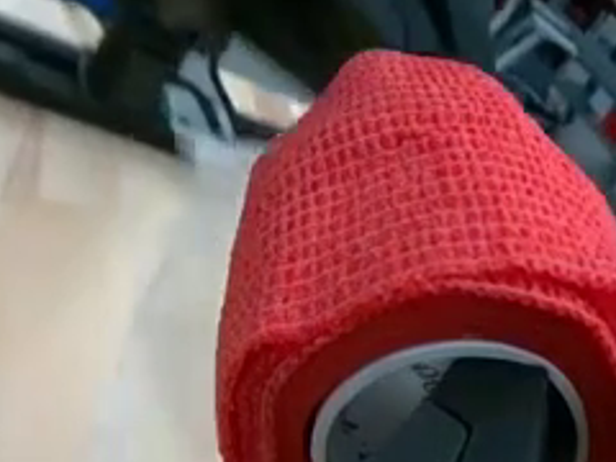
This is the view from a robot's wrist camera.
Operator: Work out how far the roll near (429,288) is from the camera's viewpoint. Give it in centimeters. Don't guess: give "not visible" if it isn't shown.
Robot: Measured from the camera, the roll near (429,288) is 8.1 centimeters away.
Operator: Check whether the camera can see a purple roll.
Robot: no
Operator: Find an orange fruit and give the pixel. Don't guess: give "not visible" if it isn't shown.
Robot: not visible
